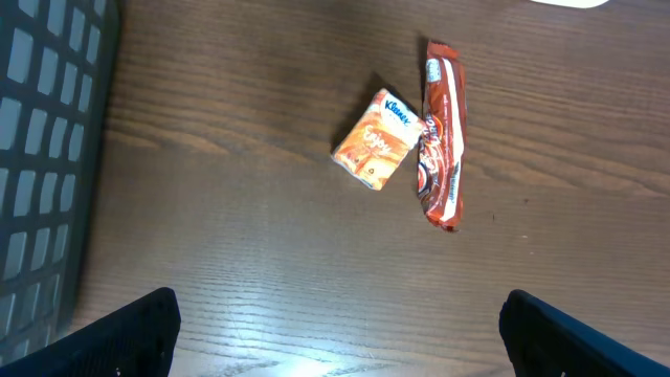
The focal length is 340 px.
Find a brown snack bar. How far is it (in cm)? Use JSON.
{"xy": [445, 110], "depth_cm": 30.3}
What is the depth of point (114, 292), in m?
0.29
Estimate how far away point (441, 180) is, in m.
0.30
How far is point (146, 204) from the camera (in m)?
0.29
